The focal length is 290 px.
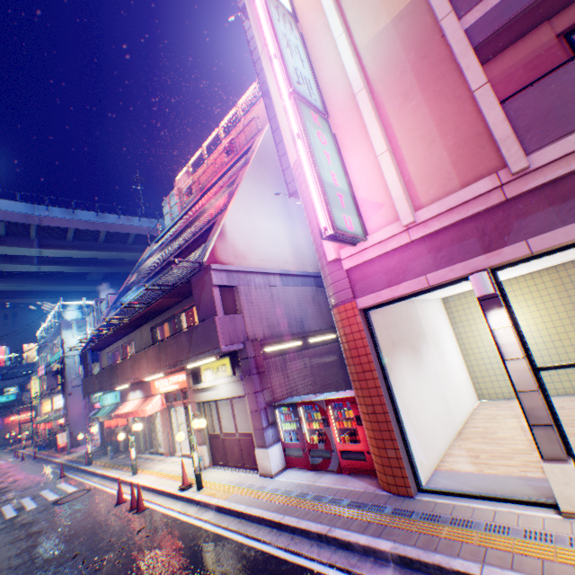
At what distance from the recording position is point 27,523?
11.1 m

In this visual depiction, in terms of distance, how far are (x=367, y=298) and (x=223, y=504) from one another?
7064mm

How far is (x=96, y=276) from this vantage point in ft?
173

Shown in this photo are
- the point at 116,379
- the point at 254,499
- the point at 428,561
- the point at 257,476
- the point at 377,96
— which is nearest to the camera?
the point at 428,561

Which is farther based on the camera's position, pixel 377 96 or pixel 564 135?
pixel 377 96

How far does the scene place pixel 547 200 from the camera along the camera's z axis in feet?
16.0

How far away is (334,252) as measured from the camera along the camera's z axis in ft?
24.0

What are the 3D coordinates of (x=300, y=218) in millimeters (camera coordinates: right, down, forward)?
(711, -3752, 15695)

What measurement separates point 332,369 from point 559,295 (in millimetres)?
8902

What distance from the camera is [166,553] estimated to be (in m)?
6.81

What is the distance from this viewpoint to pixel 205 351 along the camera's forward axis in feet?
33.4

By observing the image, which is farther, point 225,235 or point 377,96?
point 225,235

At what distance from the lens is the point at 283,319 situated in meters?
12.1

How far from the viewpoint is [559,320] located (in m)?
10.2

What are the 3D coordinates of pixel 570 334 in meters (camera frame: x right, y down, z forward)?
(9.82, 1.64, 9.99)

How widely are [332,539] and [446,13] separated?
10.6 m

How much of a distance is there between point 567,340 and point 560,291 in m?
1.70

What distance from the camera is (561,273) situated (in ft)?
33.3

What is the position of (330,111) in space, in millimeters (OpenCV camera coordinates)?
(1157, -4763, 7797)

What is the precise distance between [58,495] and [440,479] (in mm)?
17095

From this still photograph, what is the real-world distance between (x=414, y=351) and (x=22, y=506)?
19.0 m

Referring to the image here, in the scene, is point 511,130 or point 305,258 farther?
point 305,258

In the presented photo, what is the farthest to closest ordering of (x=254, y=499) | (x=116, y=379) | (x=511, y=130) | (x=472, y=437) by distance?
(x=116, y=379)
(x=472, y=437)
(x=254, y=499)
(x=511, y=130)
